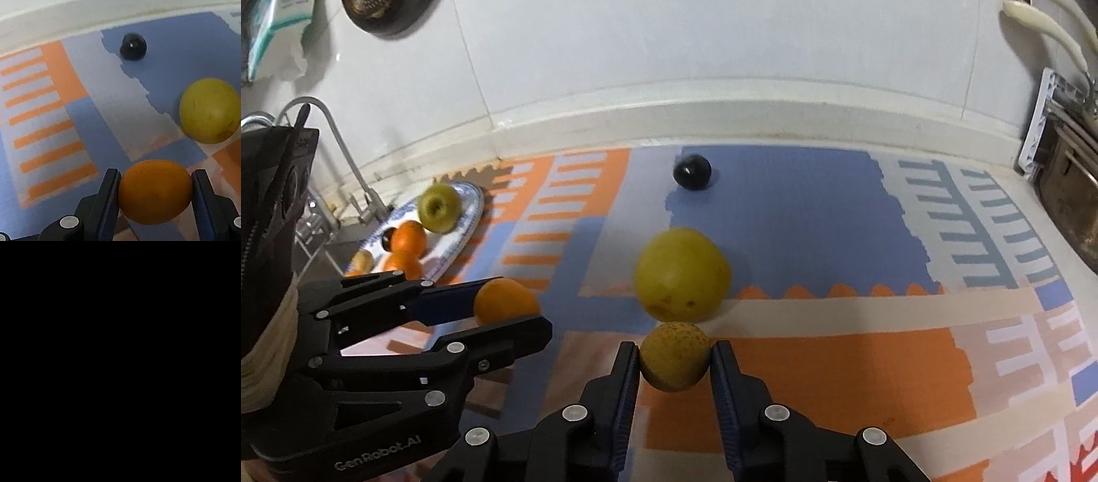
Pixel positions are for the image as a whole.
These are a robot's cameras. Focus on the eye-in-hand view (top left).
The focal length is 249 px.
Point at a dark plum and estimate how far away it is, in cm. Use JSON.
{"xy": [133, 46], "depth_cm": 25.0}
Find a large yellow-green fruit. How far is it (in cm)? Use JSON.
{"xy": [210, 110], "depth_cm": 17.0}
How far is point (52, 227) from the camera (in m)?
0.074
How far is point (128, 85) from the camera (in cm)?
23.6
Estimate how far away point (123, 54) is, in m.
0.256
